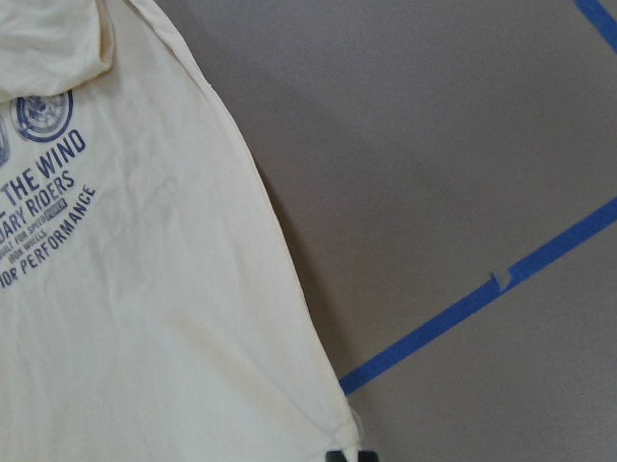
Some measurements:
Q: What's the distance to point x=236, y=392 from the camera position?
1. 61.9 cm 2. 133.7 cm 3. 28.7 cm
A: 3. 28.7 cm
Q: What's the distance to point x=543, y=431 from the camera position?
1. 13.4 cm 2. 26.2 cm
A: 2. 26.2 cm
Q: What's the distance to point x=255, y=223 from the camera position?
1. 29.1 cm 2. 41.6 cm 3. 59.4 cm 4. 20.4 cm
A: 1. 29.1 cm
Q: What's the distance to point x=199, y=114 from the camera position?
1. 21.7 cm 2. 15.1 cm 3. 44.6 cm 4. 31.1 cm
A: 4. 31.1 cm
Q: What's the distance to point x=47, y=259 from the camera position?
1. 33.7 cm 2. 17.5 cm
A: 1. 33.7 cm
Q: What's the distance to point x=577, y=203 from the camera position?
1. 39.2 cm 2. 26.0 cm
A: 2. 26.0 cm
